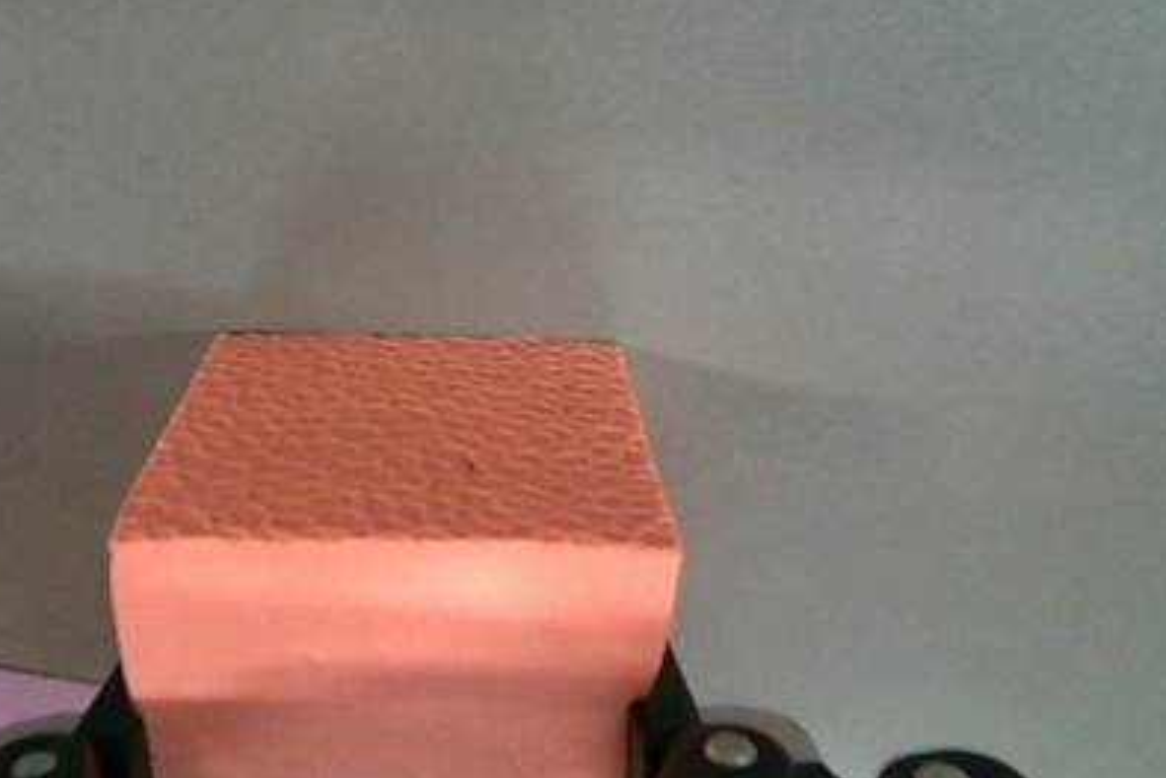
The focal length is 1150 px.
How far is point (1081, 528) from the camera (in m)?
0.183
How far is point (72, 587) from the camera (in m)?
0.188
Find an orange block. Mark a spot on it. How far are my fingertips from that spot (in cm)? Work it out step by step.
Where the fingertips would meet: at (405, 643), depth: about 16.4 cm
Orange block: at (398, 554), depth: about 12.1 cm
Forward = object depth - fingertip depth = 12.1 - 16.4 = -4.3 cm
Right of the fingertips: about 0.2 cm
Down from the fingertips: about -2.5 cm
Total distance = sqrt(forward^2 + right^2 + down^2) = sqrt((-4.3)^2 + 0.2^2 + (-2.5)^2) = 5.0 cm
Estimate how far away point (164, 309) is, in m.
0.171
